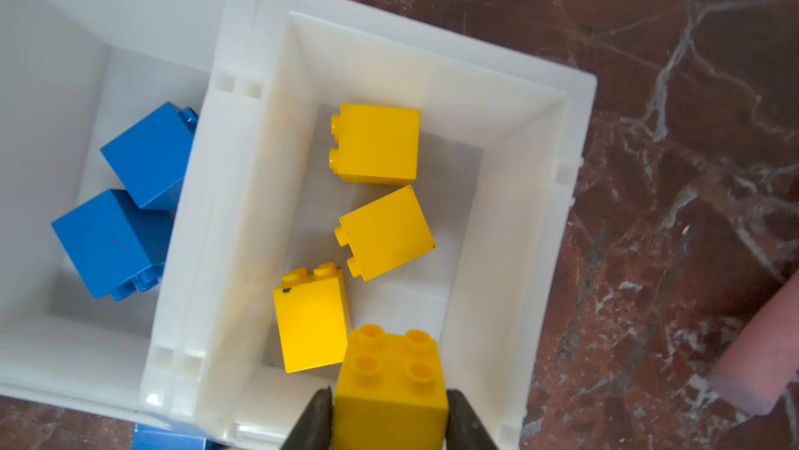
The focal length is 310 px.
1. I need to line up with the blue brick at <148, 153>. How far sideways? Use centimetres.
Left by 10.9 centimetres
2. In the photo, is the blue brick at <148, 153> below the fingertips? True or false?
False
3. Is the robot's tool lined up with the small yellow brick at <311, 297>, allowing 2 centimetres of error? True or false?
False
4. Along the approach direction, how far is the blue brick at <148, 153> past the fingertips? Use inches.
Approximately 3.3 inches
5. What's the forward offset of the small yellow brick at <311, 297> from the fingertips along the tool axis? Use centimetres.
Approximately 5.7 centimetres
